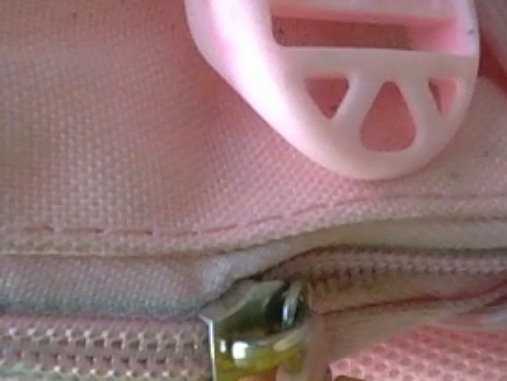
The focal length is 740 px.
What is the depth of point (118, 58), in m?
0.089
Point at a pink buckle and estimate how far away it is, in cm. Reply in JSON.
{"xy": [243, 28], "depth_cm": 8.4}
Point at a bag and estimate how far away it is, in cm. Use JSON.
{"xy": [114, 23], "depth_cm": 9.0}
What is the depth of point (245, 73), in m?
0.085
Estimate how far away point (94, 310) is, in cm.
8.0
